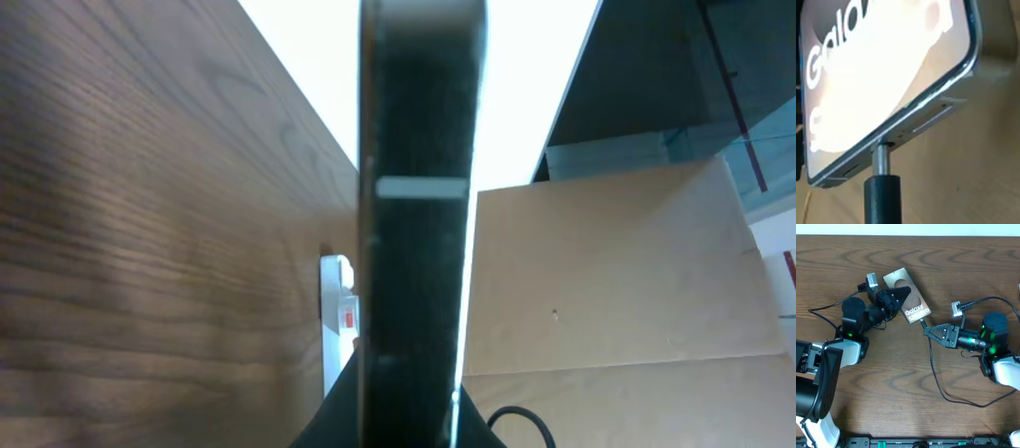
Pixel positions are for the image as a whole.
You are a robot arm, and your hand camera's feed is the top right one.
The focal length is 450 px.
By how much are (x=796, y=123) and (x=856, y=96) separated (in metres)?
0.089

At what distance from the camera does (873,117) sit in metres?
0.094

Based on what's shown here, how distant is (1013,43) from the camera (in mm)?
71

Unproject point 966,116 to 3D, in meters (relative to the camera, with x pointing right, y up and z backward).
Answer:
(0.047, -0.004, -0.379)

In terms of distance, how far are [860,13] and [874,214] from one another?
0.149 ft

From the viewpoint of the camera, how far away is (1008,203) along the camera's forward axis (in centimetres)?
29.8

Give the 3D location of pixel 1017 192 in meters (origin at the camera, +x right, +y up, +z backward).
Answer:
(0.070, -0.052, -0.292)

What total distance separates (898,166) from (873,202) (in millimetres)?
402

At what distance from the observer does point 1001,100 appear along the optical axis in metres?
0.337

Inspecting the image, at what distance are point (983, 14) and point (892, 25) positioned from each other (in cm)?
2.5

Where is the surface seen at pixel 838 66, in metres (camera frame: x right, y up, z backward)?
(-0.017, 0.011, -0.112)

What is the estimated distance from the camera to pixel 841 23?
114 mm

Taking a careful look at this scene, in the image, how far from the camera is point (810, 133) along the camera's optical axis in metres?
0.128

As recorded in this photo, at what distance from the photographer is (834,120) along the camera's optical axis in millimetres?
112

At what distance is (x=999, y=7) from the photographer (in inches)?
2.84

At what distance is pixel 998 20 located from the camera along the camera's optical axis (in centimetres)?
7.1
